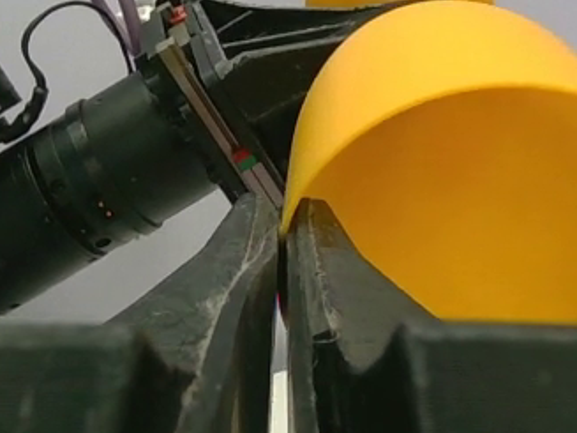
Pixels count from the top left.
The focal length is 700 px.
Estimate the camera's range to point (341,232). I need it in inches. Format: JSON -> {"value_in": 4.7}
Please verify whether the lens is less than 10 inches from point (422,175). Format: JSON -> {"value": true}
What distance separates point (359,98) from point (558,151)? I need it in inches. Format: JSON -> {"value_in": 2.1}
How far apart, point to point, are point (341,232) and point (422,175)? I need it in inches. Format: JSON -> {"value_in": 2.3}
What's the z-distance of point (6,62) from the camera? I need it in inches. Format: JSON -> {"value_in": 22.8}
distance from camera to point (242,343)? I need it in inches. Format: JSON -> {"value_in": 3.3}
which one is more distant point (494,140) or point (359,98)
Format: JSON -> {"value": "point (494,140)"}
